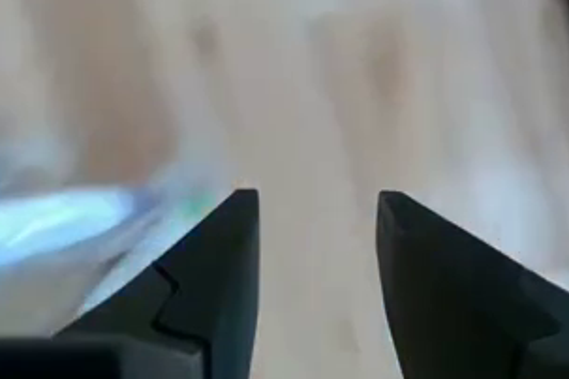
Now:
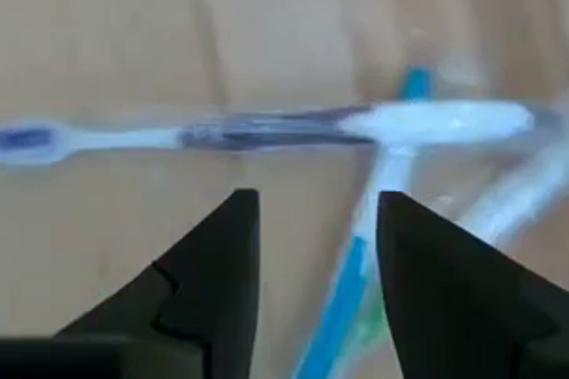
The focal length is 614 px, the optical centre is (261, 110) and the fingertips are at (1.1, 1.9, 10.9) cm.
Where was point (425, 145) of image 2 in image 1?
out of view
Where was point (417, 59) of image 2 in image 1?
out of view
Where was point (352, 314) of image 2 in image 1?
out of view
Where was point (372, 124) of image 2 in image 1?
out of view
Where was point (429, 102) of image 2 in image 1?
out of view
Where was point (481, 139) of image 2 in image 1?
[69, 243]
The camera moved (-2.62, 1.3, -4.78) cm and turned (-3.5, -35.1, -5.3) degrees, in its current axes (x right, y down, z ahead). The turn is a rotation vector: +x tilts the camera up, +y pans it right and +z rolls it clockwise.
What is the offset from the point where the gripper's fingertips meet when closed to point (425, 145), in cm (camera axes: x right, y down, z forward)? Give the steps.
Match in image 1: out of view, so can't triangulate
Depth by eye ≈ 19.5 cm
Right of the camera = (x - centre x) · depth / focal length = (425 - 261) · 19.5 / 614 = 5.2 cm
Down from the camera = (y - centre y) · depth / focal length = (145 - 110) · 19.5 / 614 = 1.1 cm
From the fingertips = (right, down, depth) - fingertips = (5.2, 1.1, 19.5) - (1.1, 1.9, 10.9) = (4.1, -0.8, 8.6) cm
Would closing now pinch that exact spot? no
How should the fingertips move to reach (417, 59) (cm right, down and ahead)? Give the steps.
Match in image 1: out of view, so can't triangulate
Depth by eye ≈ 20.9 cm
Right of the camera = (x - centre x) · depth / focal length = (417 - 261) · 20.9 / 614 = 5.3 cm
Down from the camera = (y - centre y) · depth / focal length = (59 - 110) · 20.9 / 614 = -1.7 cm
From the fingertips = (right, down, depth) - fingertips = (5.3, -1.7, 20.9) - (1.1, 1.9, 10.9) = (4.2, -3.6, 10.0) cm
Would closing now pinch that exact spot? no
